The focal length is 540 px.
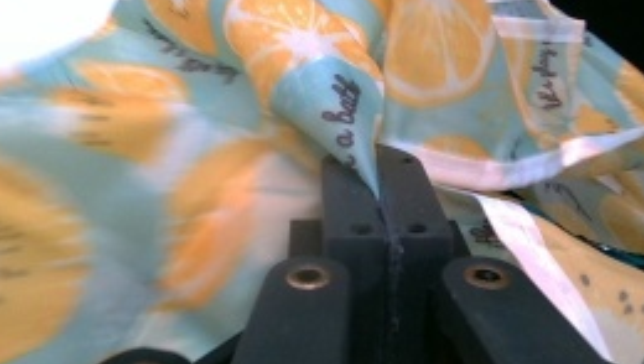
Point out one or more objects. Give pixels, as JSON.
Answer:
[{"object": "cloth", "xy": [286, 70]}]

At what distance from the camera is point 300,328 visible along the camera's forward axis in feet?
0.206

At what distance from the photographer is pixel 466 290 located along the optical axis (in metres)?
0.070

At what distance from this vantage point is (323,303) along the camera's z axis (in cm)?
6.7

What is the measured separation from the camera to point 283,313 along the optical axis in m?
0.065

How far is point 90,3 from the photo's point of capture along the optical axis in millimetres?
318

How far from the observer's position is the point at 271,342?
0.061 meters

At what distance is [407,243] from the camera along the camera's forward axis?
0.263 ft

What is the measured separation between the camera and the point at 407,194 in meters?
0.092
